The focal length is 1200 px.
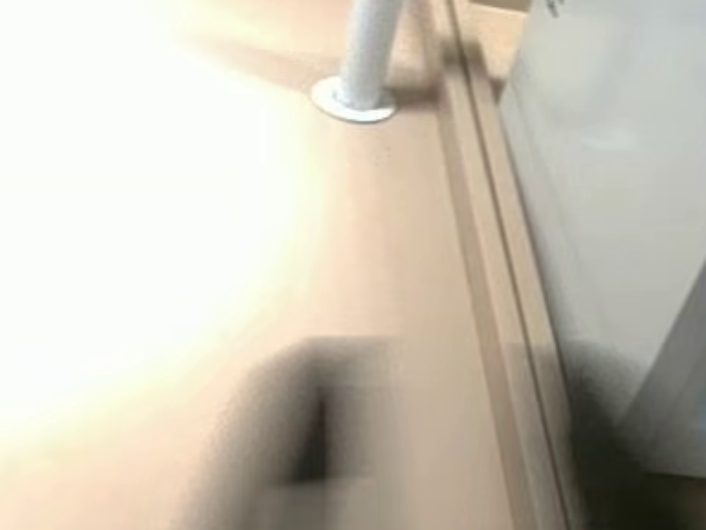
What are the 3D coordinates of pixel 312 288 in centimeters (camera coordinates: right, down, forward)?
(-2.4, 1.5, 69.4)

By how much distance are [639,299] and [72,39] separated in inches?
18.26

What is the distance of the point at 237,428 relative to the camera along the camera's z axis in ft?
1.934

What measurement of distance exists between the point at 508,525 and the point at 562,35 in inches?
11.91

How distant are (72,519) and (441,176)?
14.81 inches

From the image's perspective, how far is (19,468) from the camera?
1.797 feet

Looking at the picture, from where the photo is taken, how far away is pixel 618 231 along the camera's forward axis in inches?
24.13

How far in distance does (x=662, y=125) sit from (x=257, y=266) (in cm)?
24.2

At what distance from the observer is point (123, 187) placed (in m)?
0.733

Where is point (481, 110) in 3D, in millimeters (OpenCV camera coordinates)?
(85, -102, 841)

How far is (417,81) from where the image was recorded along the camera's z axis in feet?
2.910

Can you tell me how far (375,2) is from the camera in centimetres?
81.3

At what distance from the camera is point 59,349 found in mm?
615

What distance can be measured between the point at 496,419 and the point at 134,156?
286mm

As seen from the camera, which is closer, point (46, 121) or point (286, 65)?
point (46, 121)

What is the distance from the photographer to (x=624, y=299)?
59.6cm

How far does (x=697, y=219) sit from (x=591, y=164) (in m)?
0.134

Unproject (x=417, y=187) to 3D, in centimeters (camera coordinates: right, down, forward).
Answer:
(4.0, -4.8, 79.4)

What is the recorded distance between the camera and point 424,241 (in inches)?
29.58
